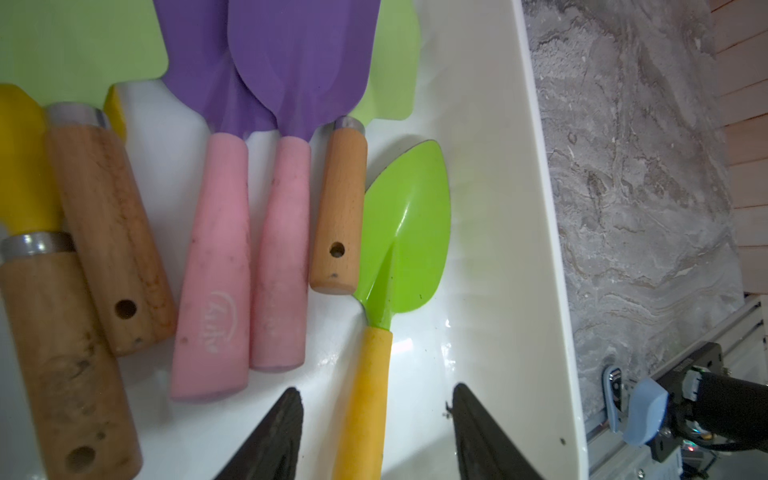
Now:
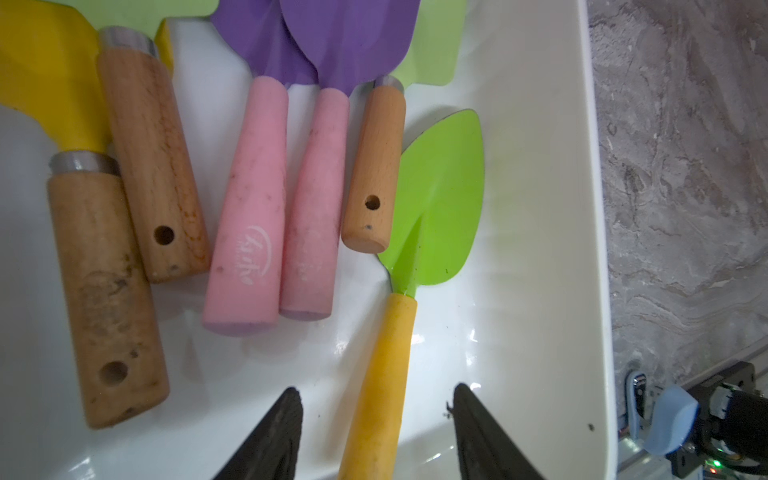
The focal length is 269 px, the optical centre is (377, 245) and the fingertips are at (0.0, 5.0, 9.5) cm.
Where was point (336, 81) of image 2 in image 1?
[295, 127]
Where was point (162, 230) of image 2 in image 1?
[123, 304]
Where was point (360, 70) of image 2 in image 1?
[319, 113]
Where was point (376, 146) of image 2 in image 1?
[338, 191]
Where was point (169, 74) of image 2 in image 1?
[122, 140]
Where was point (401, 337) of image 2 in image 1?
[377, 372]
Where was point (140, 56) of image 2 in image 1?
[88, 130]
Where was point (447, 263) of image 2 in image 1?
[420, 288]
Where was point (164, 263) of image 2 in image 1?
[128, 337]
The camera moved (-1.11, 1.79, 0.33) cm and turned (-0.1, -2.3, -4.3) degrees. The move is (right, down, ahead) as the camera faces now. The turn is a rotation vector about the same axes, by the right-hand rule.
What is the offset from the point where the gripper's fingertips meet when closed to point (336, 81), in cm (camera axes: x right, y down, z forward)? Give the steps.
Same point in image 1: (295, 127)
Lens distortion: small
With the camera's turn undone = (295, 127) rotated by (0.1, 2.3, 4.3) degrees = (316, 122)
Disparity in y = 122 - 81 = 41 px
Pixels from centre = 122 - 245 = -123 px
Depth = (focal length * move down - pixels from centre * move ahead) / disparity = (269 * 1.79 - (-123) * 0.33) / 41 = (481.51 - (-40.59)) / 41 = 522.1 / 41 = 12.7 cm
Right of the camera: about -2.0 cm
Down from the camera: about -7.2 cm
From the fingertips = (right, down, depth) - fingertips = (-2.0, -7.2, 12.7) - (0.0, 5.0, 9.5) = (-2.0, -12.2, 3.2) cm
Would the fingertips close on that exact spot? no
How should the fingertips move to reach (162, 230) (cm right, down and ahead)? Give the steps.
Same point in image 1: (123, 304)
Lens distortion: small
With the camera's turn undone = (123, 304) rotated by (0.1, 2.3, 4.3) degrees = (139, 283)
Disparity in y = 283 - 230 = 53 px
Pixels from centre = 283 - 245 = 38 px
Depth = (focal length * move down - pixels from centre * move ahead) / disparity = (269 * 1.79 - 38 * 0.33) / 53 = (481.51 - 12.54) / 53 = 468.97 / 53 = 8.8 cm
Right of the camera = (x - centre x) * depth / focal length = (162 - 377) * 8.8 / 269 = -7.0 cm
Down from the camera = (y - centre y) * depth / focal length = (230 - 245) * 8.8 / 269 = -0.5 cm
From the fingertips = (right, down, depth) - fingertips = (-7.0, -0.5, 8.8) - (0.0, 5.0, 9.5) = (-7.0, -5.5, -0.7) cm
Would the fingertips close on that exact spot? no
